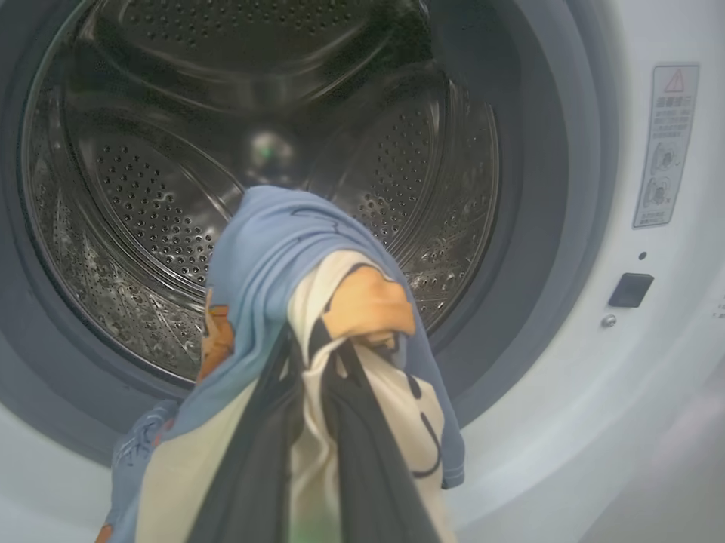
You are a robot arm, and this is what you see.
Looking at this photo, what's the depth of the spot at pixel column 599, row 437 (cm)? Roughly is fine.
It's roughly 27 cm from the lens.

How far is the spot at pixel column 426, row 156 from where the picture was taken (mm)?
The spot at pixel column 426, row 156 sits about 534 mm away.

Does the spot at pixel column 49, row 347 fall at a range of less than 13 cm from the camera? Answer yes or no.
no

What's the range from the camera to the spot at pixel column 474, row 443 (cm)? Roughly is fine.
Looks like 27 cm.

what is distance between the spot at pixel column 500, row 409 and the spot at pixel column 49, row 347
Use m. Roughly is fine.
roughly 0.28 m

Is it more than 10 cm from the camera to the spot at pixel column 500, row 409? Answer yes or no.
yes

